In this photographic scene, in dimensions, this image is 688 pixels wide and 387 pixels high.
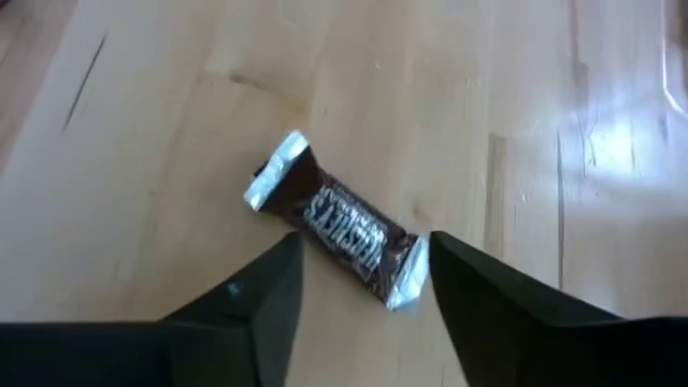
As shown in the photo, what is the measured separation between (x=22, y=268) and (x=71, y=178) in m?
0.029

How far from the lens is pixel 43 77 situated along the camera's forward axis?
115 mm

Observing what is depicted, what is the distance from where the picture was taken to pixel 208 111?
0.426 ft

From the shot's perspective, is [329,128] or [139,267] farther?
[329,128]

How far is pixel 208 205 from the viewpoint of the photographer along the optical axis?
0.123 m

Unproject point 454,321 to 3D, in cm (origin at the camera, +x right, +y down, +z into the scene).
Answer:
(2.9, 3.4, 9.0)

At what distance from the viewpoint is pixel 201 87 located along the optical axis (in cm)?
13.1

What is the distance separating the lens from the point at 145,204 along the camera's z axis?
0.117 meters

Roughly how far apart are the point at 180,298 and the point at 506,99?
0.566 ft

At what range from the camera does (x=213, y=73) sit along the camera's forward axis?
0.437 ft

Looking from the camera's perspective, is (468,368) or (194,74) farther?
(194,74)

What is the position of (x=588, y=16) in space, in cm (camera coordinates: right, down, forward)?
(15.3, -10.9, 21.5)

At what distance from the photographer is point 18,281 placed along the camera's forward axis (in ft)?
0.334

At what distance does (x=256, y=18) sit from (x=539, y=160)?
0.150 meters

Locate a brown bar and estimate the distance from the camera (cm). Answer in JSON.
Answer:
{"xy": [337, 229], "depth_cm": 12.6}

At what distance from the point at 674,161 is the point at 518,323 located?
22.9cm

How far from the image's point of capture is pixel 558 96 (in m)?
0.191

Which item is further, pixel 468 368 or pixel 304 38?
pixel 304 38
